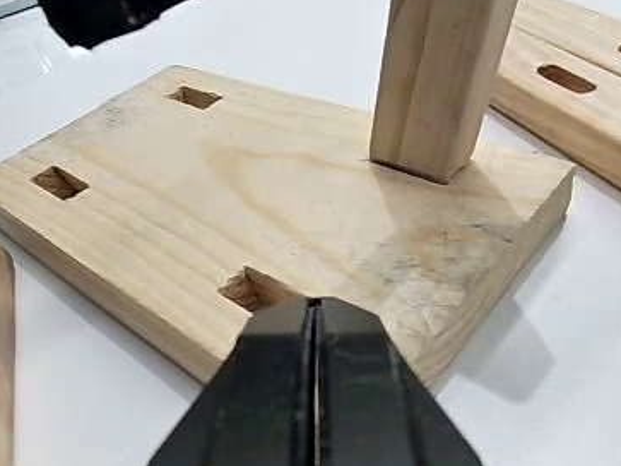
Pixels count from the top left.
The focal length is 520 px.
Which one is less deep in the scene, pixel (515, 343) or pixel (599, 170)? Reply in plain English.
Pixel (515, 343) is closer to the camera.

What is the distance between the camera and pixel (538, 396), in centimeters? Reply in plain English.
Roughly 14.5 centimetres from the viewpoint.

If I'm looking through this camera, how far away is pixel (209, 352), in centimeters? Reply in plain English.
Pixel (209, 352) sits about 14.8 centimetres away.

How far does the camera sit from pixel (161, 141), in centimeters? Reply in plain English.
Roughly 24.6 centimetres from the viewpoint.

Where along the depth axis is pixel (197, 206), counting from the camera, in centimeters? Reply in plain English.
20.3 centimetres from the camera.

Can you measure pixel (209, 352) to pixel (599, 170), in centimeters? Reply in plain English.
I get 16.8 centimetres.

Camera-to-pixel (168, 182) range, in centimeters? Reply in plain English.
It's 22.0 centimetres away.

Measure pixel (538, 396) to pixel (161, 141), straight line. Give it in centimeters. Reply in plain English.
My estimate is 19.0 centimetres.

